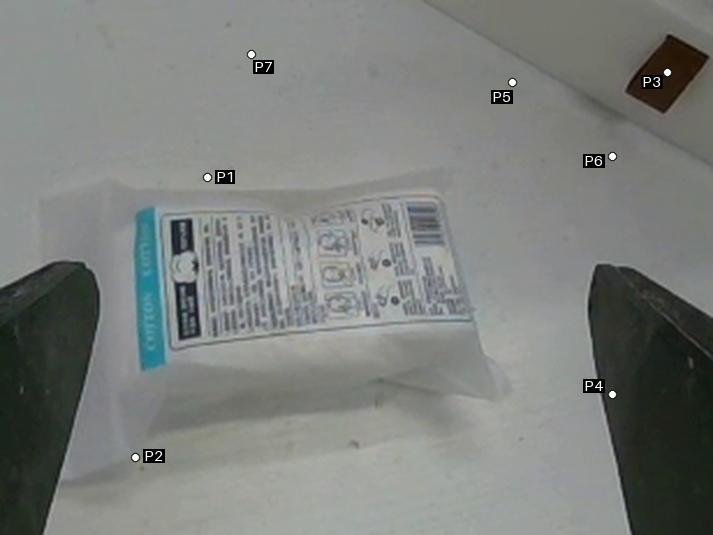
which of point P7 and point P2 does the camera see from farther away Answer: Point P7.
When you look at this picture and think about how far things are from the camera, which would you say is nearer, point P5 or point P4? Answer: Point P4.
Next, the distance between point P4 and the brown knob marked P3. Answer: Around 11.2 in.
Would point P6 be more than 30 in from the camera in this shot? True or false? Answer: False.
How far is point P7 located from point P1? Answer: Around 2.5 in.
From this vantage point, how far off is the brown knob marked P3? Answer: Around 15.2 in.
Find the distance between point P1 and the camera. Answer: Around 15.0 in.
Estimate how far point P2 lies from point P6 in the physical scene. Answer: Around 9.9 in.
